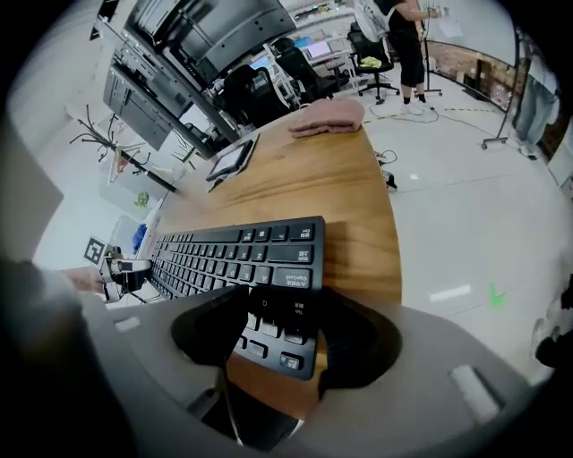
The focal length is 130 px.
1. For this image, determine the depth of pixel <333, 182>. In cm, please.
roughly 17.0 cm
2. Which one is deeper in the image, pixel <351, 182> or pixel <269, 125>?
pixel <269, 125>
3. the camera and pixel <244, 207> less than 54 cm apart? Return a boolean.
true
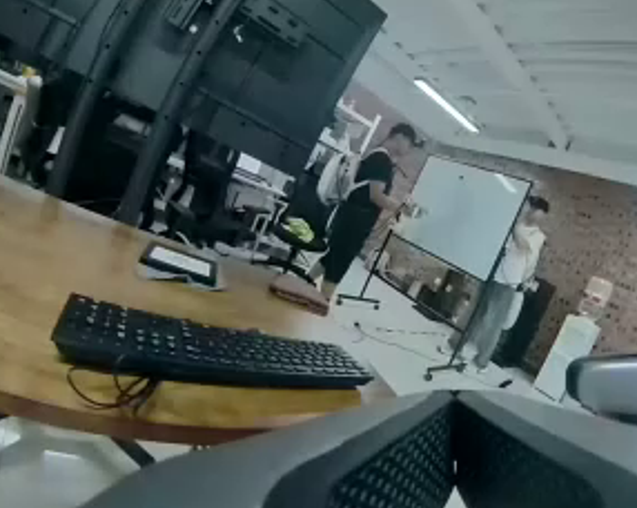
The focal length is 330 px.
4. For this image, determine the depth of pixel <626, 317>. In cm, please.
roughly 225.2 cm
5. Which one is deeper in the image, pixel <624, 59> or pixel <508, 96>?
pixel <508, 96>
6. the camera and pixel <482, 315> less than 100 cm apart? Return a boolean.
false
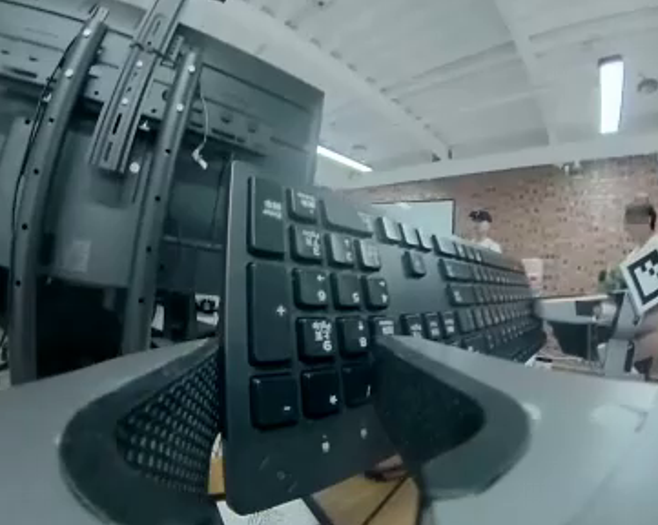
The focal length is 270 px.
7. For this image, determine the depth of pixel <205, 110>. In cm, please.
roughly 49.0 cm
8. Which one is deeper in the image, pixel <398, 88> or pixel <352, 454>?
pixel <398, 88>
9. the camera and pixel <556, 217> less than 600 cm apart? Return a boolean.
true
